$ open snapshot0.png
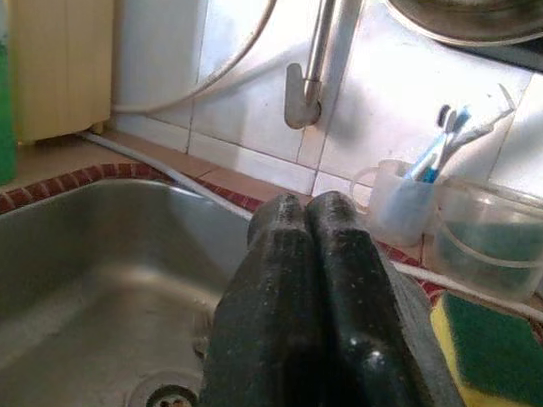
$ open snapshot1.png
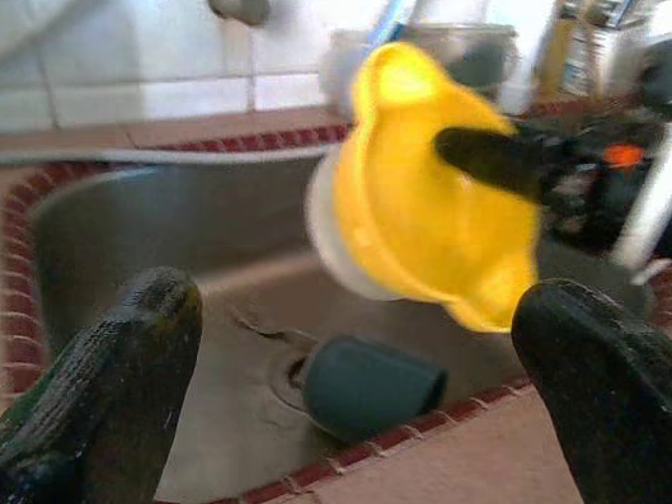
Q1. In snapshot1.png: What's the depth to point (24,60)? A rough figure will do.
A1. 413 mm

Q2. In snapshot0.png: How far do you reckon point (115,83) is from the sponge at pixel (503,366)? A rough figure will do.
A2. 557 mm

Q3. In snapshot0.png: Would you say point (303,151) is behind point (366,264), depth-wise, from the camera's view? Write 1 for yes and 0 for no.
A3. 1

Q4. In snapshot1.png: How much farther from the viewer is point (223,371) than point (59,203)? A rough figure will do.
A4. 80 mm

